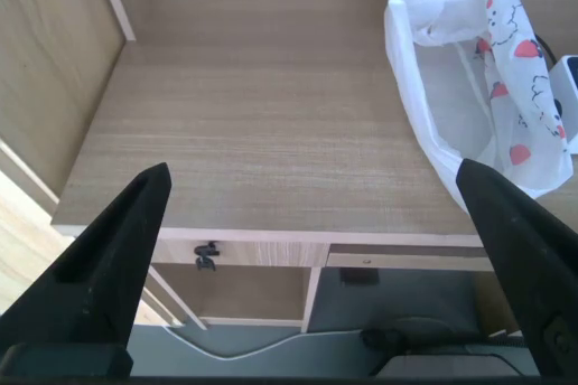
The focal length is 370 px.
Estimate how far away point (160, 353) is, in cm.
103.4
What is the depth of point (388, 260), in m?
0.534
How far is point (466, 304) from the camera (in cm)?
110.5
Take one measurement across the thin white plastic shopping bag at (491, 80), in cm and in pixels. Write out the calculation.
Physical size: about 15.8 cm
Endpoints: (406, 109), (544, 64)
Apparent size = sqrt((544 - 406)^2 + (109 - 64)^2) = 145 px
